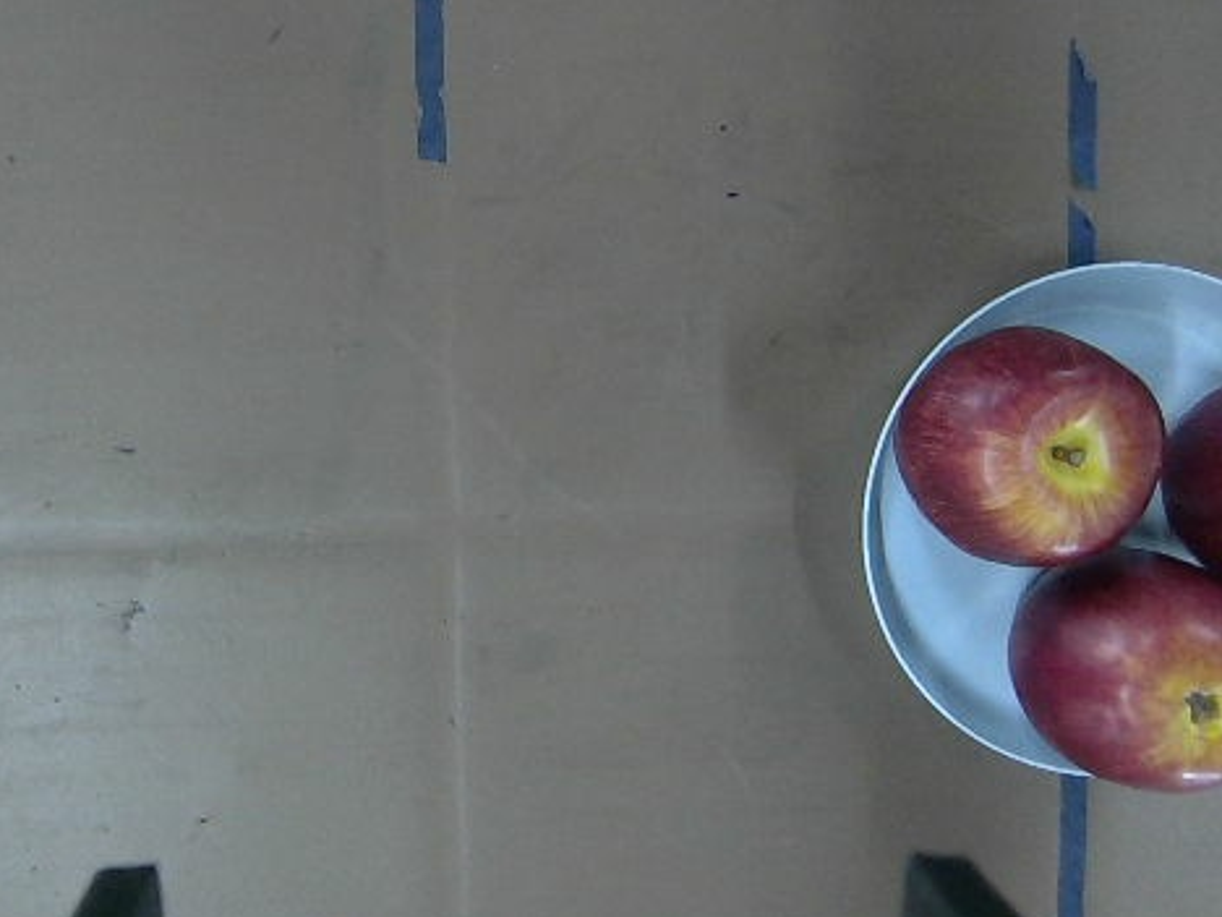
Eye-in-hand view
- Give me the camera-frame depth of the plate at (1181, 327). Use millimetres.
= 433
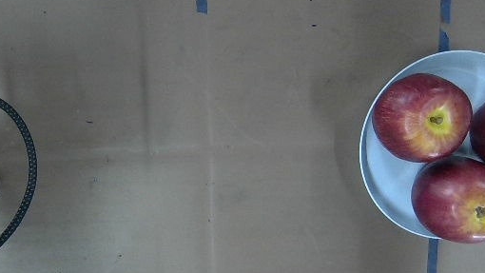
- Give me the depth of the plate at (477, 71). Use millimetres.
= 424
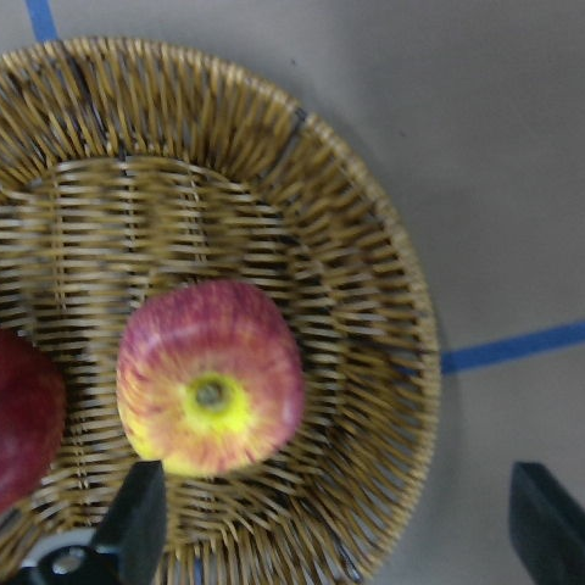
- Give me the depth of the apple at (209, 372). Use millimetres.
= 203
